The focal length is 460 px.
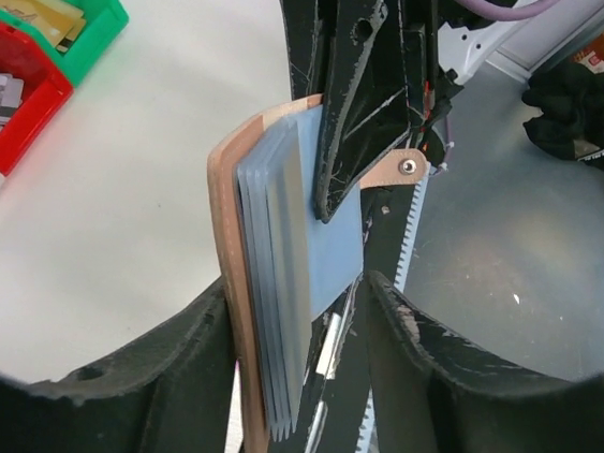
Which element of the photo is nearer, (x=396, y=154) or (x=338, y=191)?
(x=338, y=191)

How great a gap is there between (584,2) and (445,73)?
15.33 inches

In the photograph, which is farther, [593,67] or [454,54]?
[593,67]

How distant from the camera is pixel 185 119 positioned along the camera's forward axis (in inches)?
21.83

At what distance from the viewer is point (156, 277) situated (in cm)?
47.6

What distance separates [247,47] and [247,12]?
2.52 inches

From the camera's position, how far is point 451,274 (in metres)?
0.609

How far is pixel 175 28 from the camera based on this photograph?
0.599 m

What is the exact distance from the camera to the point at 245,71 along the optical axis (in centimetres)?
61.3

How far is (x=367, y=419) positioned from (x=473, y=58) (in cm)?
41.1

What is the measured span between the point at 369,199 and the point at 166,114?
0.892ft

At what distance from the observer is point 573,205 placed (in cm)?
75.0

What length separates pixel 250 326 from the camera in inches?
5.02

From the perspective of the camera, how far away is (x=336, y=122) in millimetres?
193

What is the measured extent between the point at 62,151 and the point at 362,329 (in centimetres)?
37.8

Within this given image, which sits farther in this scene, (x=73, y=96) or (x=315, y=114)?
(x=73, y=96)

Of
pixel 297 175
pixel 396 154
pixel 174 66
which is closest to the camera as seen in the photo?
pixel 297 175

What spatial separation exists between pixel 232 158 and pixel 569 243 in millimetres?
730

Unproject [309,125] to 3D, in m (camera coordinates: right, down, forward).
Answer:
(0.003, -0.041, 0.187)

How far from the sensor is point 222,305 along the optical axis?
0.119 m

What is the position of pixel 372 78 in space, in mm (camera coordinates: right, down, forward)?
(34, -72, 224)

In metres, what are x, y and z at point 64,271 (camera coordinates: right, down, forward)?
(-0.228, 0.043, 0.448)

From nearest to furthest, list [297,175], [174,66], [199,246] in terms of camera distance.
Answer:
[297,175], [199,246], [174,66]
